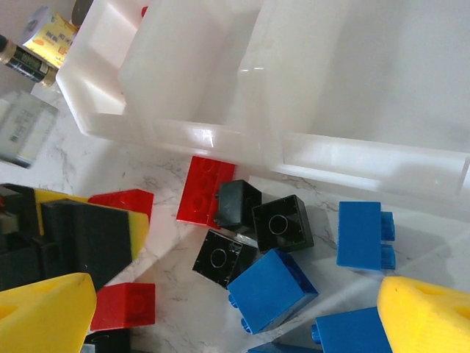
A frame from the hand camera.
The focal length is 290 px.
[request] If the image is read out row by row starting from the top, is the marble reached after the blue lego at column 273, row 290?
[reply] no
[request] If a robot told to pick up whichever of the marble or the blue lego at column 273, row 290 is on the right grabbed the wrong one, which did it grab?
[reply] the marble
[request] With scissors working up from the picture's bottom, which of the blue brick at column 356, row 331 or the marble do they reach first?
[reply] the blue brick
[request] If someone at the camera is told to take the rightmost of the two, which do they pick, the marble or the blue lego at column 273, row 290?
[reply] the blue lego
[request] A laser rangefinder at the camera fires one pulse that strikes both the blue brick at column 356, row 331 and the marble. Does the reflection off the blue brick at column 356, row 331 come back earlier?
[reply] yes
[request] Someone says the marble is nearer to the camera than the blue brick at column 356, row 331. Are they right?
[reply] no
